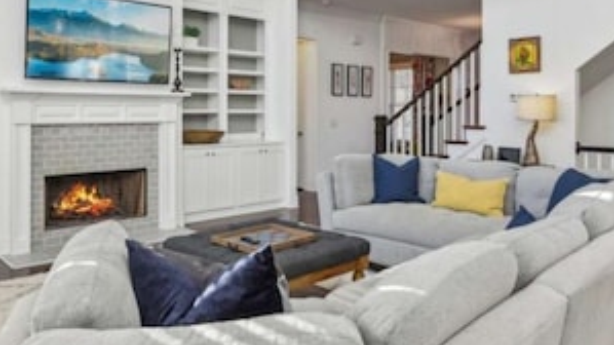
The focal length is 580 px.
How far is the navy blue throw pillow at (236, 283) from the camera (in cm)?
134.6
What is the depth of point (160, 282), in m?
1.50
